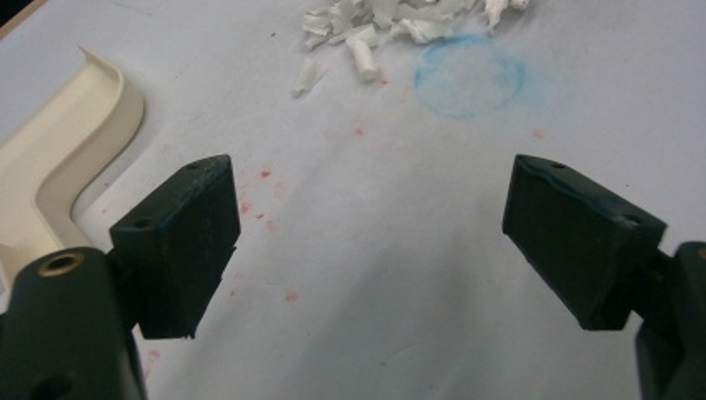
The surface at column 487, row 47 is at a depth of 16.1cm.
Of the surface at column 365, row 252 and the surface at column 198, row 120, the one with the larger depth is the surface at column 198, row 120.
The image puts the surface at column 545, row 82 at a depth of 14.4cm.
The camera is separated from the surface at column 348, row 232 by 13.7cm.
